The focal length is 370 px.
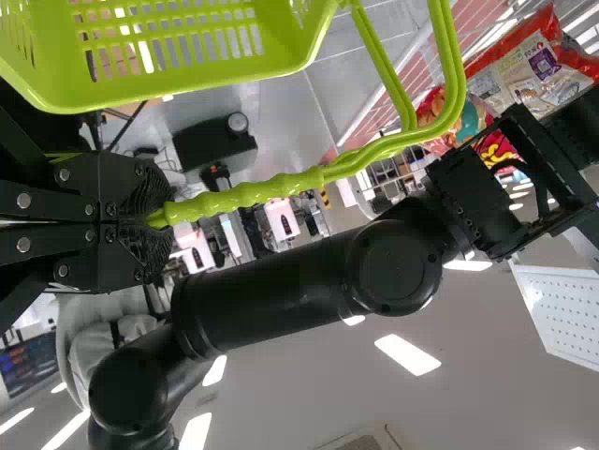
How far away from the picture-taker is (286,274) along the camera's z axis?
0.304 meters

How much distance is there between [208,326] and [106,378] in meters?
0.095

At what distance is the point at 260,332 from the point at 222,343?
1.35 inches

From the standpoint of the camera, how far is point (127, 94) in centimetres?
30.8

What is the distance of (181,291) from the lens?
0.316 meters

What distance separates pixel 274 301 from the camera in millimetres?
299

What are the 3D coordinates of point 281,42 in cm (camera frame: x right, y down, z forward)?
(-1.6, -16.0, 32.9)

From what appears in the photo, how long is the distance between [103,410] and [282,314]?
0.164 m

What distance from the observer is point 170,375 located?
306 millimetres

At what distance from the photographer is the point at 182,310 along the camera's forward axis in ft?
1.006

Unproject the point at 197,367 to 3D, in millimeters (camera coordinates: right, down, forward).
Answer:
(-91, 130, 326)

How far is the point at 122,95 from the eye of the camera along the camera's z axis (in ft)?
1.007

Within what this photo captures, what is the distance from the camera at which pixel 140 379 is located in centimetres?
29.9
